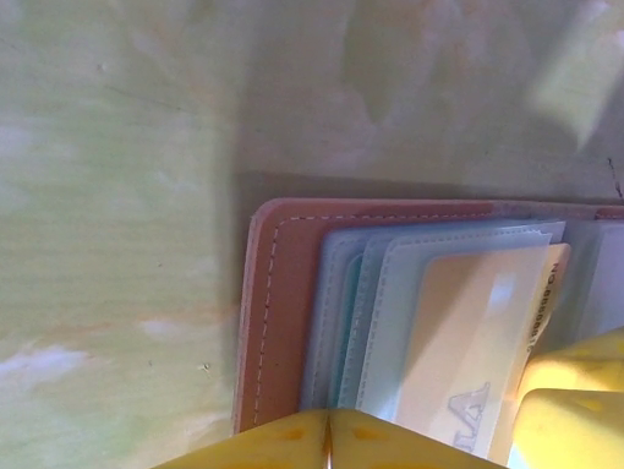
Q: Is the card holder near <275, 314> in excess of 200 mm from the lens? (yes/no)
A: no
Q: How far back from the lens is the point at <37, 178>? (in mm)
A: 63
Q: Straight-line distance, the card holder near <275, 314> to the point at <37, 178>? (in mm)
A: 41
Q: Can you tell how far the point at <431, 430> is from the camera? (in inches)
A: 4.6
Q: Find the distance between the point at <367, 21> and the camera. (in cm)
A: 8.2
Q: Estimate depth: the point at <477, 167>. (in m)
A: 0.106
